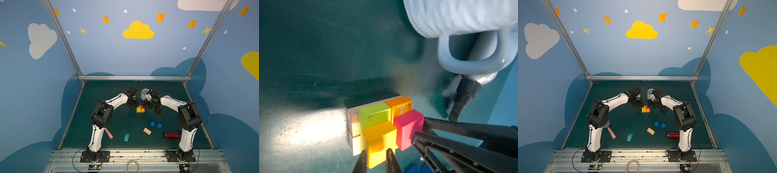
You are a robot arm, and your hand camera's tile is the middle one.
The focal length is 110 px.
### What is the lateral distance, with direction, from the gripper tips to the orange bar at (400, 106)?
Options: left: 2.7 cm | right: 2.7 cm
right: 2.7 cm

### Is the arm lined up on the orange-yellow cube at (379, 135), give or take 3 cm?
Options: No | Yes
Yes

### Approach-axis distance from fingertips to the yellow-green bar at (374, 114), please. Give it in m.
0.022 m

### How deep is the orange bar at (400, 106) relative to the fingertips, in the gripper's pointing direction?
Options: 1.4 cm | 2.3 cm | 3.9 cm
3.9 cm

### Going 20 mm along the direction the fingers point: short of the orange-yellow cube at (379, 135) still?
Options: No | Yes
No

